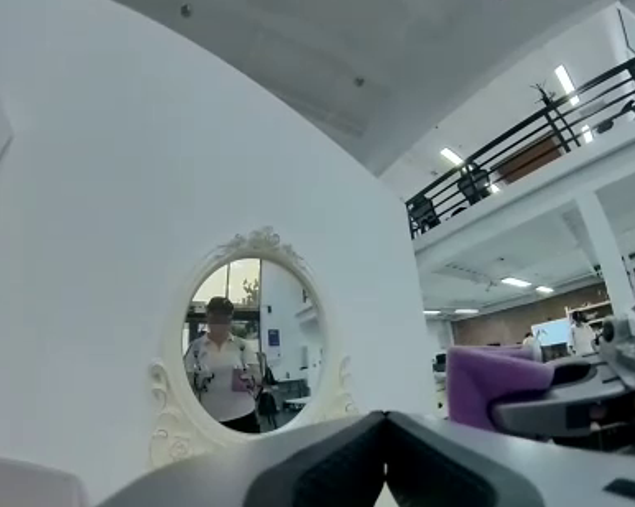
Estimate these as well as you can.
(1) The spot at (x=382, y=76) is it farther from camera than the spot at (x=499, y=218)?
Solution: yep
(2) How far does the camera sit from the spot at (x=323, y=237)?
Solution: 3.4 feet
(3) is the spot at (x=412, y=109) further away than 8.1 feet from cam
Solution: yep
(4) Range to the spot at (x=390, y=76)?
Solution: 11.3 feet
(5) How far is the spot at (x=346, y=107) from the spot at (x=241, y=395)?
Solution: 15.5 feet
